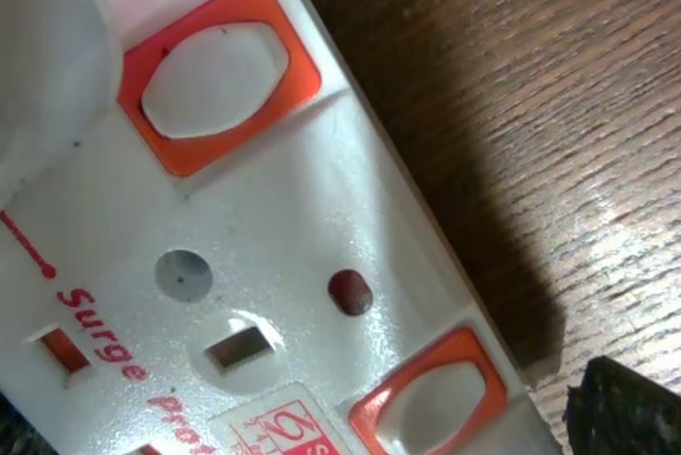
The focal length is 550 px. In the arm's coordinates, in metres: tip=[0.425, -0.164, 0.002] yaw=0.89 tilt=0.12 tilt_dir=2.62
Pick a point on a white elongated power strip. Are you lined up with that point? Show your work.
White elongated power strip: pixel (210, 306)
Going straight down, the gripper lands at: (321, 379)
Error right in the image: about -0.014 m
Error up in the image: about 0.025 m
Image right, in the arm's axes = (cos(yaw), sin(yaw)) = (cos(0.89), sin(0.89)) = (0.629, 0.777)
Image up, in the arm's axes = (-sin(yaw), cos(yaw)) = (-0.777, 0.629)
Move = error right * image right + error up * image up = -0.014 * (0.629, 0.777) + 0.025 * (-0.777, 0.629) = (-0.028, 0.005) m
New position = tip + move = (0.425, -0.164) + (-0.028, 0.005) = (0.397, -0.159) m
Length of the move = sqrt((-0.028)^2 + 0.005^2) = 0.028 m
Lined up (within 0.02 m)? 0.028 >= 0.02, so no
